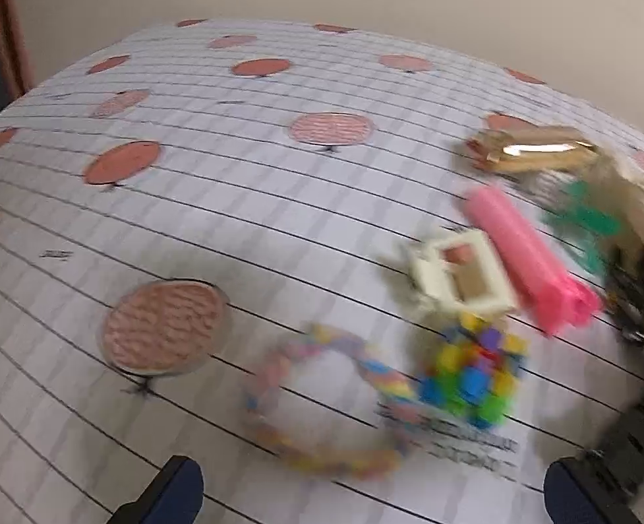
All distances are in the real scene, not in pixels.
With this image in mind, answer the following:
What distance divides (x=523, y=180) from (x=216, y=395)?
270mm

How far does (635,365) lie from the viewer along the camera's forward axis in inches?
7.61

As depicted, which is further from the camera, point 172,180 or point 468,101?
point 468,101

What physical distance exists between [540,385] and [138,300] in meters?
0.232

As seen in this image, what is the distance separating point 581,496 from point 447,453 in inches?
3.90

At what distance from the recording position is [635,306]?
0.203 metres

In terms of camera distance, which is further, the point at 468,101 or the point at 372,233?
the point at 468,101

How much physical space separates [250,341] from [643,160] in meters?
0.520

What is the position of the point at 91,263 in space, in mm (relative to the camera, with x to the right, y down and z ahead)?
(-157, -6, 245)

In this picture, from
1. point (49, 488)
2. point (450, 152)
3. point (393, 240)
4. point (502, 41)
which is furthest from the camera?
point (502, 41)

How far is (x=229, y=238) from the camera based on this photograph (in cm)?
25.6

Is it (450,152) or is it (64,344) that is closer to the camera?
(64,344)

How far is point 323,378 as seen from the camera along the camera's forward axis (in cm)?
19.1

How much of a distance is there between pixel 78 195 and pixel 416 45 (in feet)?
1.692

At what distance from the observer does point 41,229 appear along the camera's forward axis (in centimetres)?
27.4

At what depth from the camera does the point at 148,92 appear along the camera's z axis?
43.9 cm

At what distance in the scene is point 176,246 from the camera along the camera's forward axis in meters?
0.253

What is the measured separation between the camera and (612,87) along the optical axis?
0.484 meters

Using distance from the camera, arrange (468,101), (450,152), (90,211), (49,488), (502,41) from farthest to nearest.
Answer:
(502,41) > (468,101) > (450,152) > (90,211) > (49,488)

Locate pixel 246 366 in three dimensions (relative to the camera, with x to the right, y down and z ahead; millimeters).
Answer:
(-38, 51, 195)

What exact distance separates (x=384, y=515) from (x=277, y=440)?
5.9cm

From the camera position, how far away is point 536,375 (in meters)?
0.191

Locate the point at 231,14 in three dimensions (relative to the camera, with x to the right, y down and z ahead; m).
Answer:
(-0.180, -0.471, 0.647)
